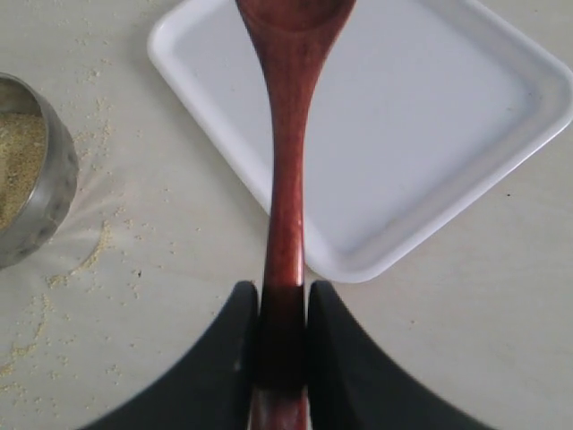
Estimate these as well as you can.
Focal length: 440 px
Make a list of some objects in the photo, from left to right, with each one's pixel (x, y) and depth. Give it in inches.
metal bowl: [47, 206]; 10.7 in
white plastic tray: [419, 108]; 11.6 in

